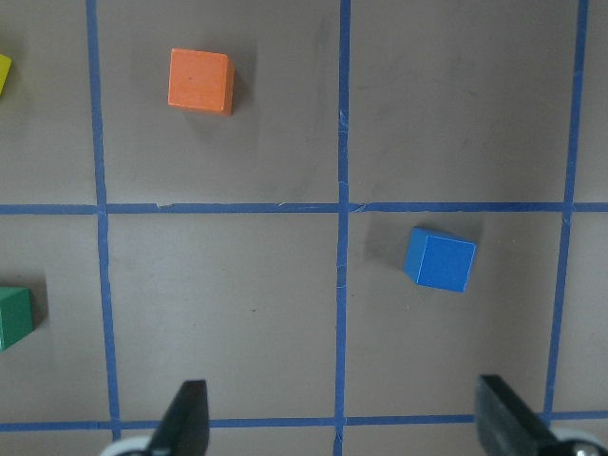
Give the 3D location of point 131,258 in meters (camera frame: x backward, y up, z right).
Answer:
(-0.456, -0.032, -0.180)

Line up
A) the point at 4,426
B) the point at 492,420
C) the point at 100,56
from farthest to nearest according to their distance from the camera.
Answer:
the point at 4,426
the point at 100,56
the point at 492,420

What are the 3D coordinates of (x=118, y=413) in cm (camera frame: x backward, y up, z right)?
(-48.1, -20.3, -20.5)

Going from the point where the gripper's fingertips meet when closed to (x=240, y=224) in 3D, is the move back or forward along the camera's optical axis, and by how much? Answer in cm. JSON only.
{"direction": "forward", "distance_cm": 29.4}

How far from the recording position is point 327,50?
432 mm

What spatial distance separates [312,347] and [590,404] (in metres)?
0.326

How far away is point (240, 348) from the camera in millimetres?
474

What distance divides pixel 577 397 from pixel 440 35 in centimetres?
42.4

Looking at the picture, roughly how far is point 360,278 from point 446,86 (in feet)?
0.699

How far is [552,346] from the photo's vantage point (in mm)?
487

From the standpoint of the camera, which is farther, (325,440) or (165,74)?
(325,440)

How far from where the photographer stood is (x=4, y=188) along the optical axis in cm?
44.1

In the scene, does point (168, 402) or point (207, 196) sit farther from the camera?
point (168, 402)

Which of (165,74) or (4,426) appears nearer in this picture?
(165,74)

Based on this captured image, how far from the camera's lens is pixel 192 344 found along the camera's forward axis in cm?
47.2

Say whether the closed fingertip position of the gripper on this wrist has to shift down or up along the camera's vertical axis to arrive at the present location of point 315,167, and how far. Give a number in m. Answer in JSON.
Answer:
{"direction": "up", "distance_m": 0.119}

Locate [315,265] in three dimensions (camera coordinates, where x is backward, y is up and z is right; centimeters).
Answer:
(-46.4, -3.9, 1.0)

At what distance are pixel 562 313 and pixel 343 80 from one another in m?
0.344

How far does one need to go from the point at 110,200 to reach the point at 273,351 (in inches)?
9.03

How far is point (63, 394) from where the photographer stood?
18.70 inches

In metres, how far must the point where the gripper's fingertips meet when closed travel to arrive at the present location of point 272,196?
0.308

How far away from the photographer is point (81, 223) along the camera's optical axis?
449mm

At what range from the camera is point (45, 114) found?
432mm

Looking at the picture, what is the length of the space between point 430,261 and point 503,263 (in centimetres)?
10.6

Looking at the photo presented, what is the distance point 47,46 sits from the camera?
1.385 feet

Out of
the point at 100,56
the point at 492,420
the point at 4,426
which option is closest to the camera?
the point at 492,420

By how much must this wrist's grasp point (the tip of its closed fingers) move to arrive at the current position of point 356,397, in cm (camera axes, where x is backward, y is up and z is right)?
(-32.7, -12.9, 4.4)
